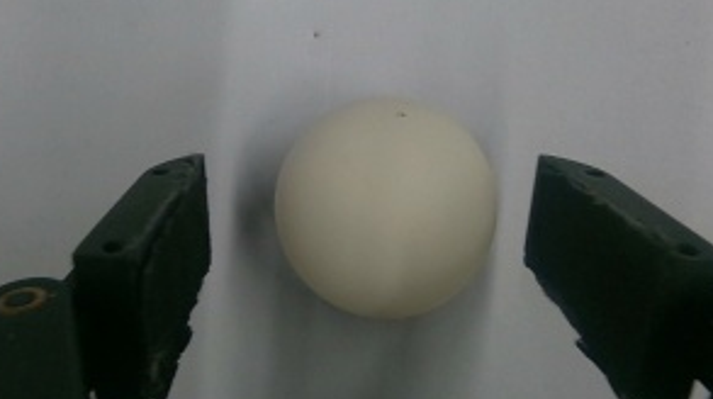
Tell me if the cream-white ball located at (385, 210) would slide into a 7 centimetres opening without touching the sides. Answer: yes
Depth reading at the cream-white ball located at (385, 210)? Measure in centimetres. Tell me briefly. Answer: Roughly 8.4 centimetres from the viewpoint.
